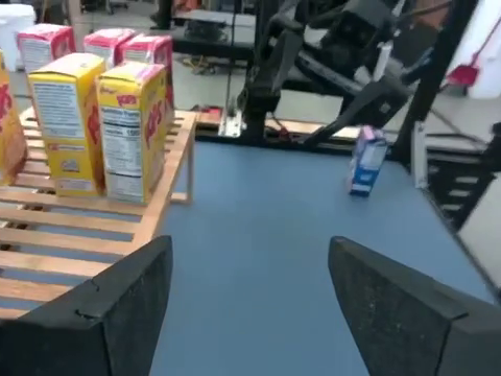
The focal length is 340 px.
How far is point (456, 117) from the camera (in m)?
3.283
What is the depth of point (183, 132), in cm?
48.1
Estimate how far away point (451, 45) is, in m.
0.660
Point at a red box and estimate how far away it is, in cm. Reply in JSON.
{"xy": [45, 41], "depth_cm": 39.3}
